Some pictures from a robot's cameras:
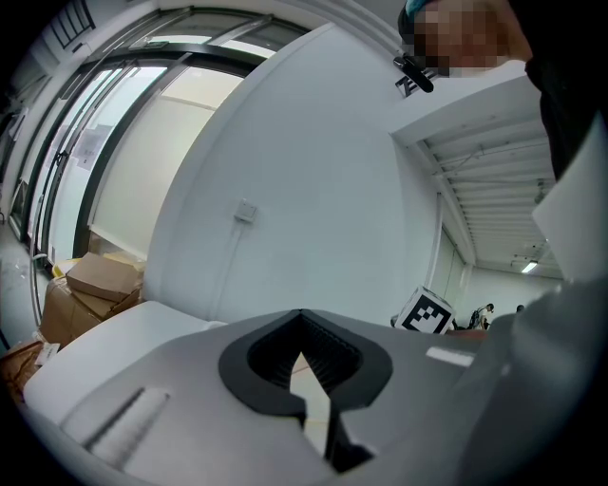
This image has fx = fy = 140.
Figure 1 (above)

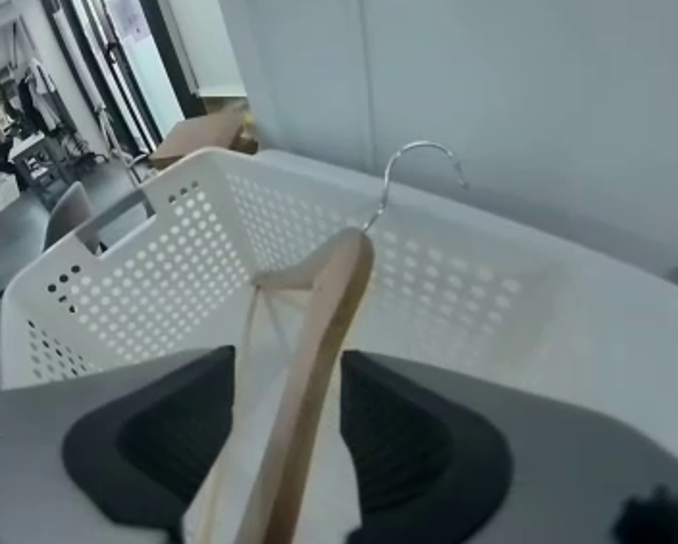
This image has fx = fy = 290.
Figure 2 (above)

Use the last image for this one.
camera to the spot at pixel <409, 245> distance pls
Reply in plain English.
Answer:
Looking through the camera, the spot at pixel <409, 245> is about 0.196 meters away.
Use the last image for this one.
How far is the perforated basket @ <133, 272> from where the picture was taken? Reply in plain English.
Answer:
The camera is separated from the perforated basket @ <133, 272> by 0.263 meters.
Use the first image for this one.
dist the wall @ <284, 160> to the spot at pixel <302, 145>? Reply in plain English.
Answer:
The straight-line distance between the wall @ <284, 160> and the spot at pixel <302, 145> is 0.151 meters.
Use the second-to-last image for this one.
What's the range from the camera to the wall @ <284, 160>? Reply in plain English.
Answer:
Relative to the camera, the wall @ <284, 160> sits at a depth of 0.676 meters.
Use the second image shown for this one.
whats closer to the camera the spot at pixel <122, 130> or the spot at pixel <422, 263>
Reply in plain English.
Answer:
For the spot at pixel <122, 130> versus the spot at pixel <422, 263>, closer to the camera is the spot at pixel <422, 263>.
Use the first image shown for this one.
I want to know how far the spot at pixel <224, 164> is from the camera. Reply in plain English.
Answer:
The distance from the camera to the spot at pixel <224, 164> comes out to 0.574 meters.
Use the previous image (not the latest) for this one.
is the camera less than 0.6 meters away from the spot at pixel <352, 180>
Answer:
nope
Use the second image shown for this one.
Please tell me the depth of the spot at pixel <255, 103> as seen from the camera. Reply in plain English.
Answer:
The spot at pixel <255, 103> has a depth from the camera of 0.692 meters.
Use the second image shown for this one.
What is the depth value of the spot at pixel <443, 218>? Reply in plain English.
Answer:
In camera coordinates, the spot at pixel <443, 218> has a depth of 0.170 meters.
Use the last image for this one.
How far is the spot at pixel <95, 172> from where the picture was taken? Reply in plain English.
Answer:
The distance from the camera to the spot at pixel <95, 172> is 2.507 meters.
